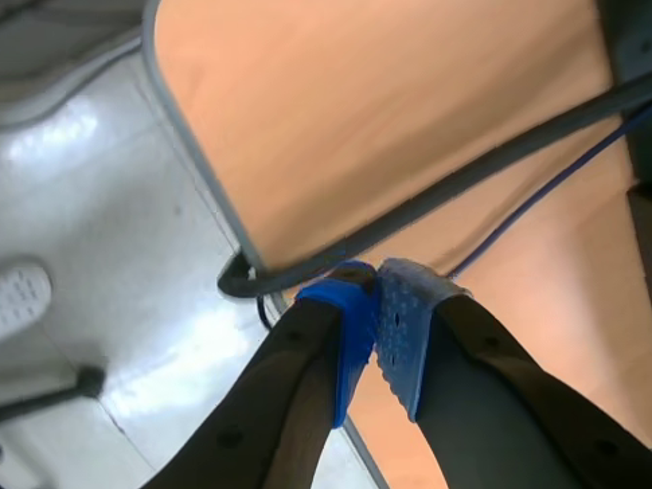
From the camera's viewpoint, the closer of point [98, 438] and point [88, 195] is point [88, 195].
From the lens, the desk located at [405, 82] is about 0.309 m away.
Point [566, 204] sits 0.339 m from the camera.
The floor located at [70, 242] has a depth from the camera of 1.046 m.
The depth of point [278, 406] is 0.075 m.
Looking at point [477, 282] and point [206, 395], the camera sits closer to point [477, 282].
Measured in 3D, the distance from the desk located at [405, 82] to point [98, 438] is 1.193 m.
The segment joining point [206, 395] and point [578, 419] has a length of 1.203 m.
